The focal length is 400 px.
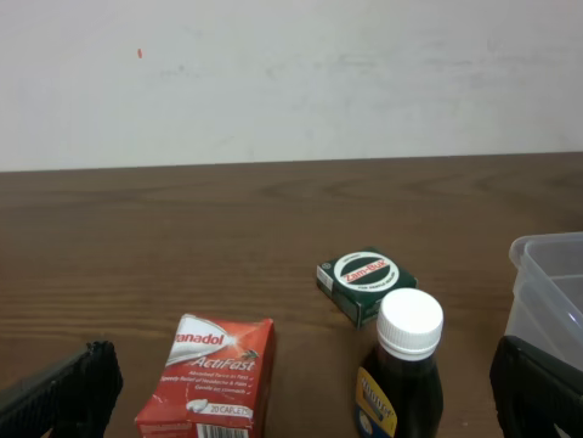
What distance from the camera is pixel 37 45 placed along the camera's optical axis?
561 millimetres

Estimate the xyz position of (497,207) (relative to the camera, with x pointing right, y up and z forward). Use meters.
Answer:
(0.253, 0.014, 0.479)

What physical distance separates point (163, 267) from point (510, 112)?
528mm

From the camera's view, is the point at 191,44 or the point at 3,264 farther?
the point at 191,44

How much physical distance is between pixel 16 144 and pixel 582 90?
2.847ft

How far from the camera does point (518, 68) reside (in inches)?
21.42

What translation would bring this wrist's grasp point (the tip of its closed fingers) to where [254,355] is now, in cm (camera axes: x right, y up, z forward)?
(-2.5, -5.7, 16.6)

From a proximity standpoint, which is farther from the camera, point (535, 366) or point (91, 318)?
point (91, 318)

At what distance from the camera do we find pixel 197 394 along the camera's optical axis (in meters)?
0.236

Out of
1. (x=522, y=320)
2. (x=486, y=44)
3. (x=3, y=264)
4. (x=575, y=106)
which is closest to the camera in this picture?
(x=522, y=320)

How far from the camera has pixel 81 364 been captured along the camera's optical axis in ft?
0.267

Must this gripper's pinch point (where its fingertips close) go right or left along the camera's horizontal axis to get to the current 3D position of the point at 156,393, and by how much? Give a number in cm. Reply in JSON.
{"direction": "left", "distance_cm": 8.2}

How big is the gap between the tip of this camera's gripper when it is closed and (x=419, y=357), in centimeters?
11.1

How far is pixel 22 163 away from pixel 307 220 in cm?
50.7

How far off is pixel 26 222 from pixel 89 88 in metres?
0.217

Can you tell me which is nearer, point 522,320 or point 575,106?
point 522,320

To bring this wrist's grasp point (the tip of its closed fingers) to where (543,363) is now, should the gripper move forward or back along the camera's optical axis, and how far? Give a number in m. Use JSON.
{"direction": "back", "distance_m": 0.019}

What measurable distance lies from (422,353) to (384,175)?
415mm

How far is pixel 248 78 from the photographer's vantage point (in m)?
0.569

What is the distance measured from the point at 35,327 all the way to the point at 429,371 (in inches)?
12.89

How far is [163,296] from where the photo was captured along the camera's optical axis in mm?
371

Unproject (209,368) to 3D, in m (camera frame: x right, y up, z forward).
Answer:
(-0.052, -0.095, 0.252)

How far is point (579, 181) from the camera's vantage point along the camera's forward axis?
1.734 feet

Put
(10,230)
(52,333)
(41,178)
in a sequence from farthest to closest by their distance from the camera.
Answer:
(41,178)
(10,230)
(52,333)

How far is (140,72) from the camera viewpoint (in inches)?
22.53

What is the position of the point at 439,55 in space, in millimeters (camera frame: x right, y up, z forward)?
(204, 226, 541)

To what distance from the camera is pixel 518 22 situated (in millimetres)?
516
